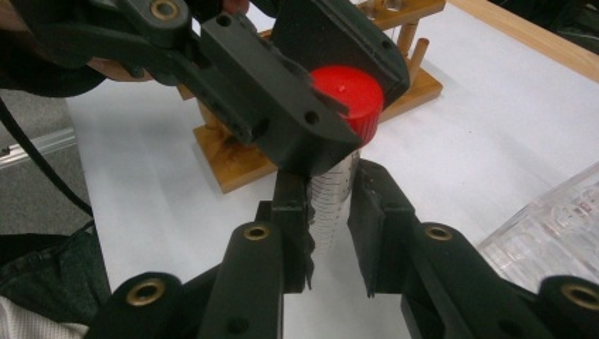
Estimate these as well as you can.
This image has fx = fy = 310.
Estimate depth: the point at x=236, y=221. [cm] Roughly is fine. Digits only. -> 24
Estimate depth: the point at x=503, y=113. [cm] Roughly is fine. Digits only. -> 31
Estimate depth: the point at x=228, y=48. [cm] Roughly is fine. Digits only. -> 6
Estimate depth: the point at x=165, y=180. [cm] Roughly is fine. Digits only. -> 26
